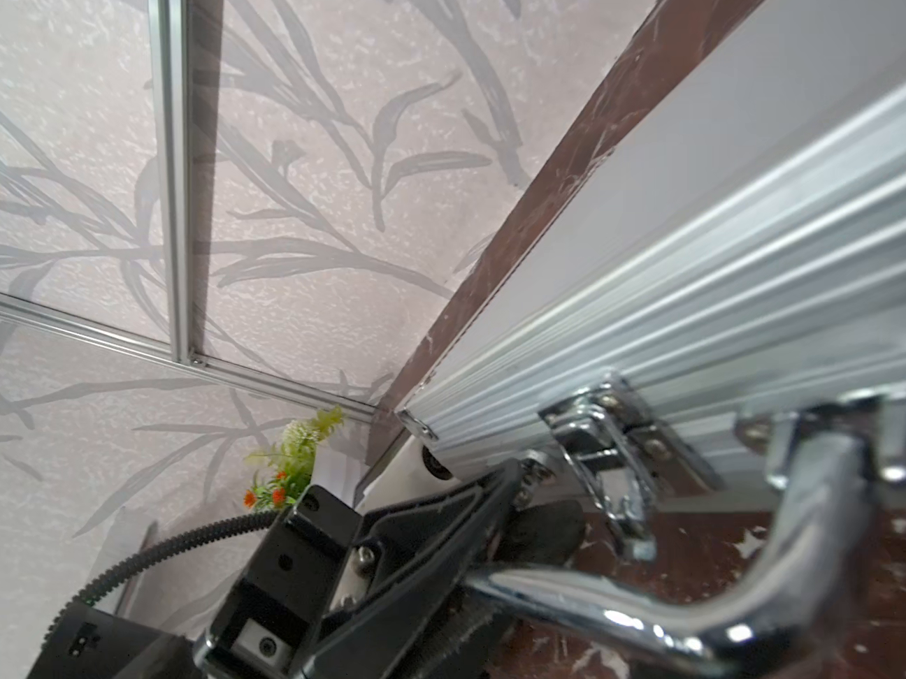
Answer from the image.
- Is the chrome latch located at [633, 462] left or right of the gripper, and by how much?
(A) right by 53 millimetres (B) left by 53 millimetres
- A
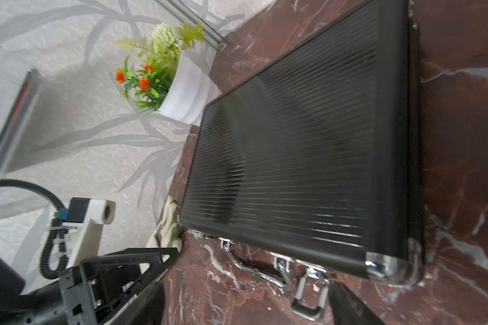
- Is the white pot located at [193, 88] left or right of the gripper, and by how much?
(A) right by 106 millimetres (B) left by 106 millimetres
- B
